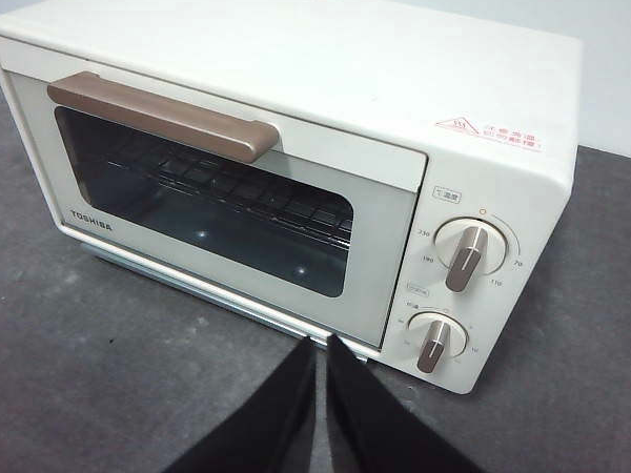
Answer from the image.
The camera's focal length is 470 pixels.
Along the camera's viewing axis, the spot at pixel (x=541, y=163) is 211mm out.
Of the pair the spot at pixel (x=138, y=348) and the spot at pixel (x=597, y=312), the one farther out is the spot at pixel (x=597, y=312).
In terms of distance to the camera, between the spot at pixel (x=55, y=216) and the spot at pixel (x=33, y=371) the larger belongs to the spot at pixel (x=55, y=216).
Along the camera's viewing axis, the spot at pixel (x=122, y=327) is 375mm out.
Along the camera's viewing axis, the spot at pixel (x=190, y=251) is 363mm out.
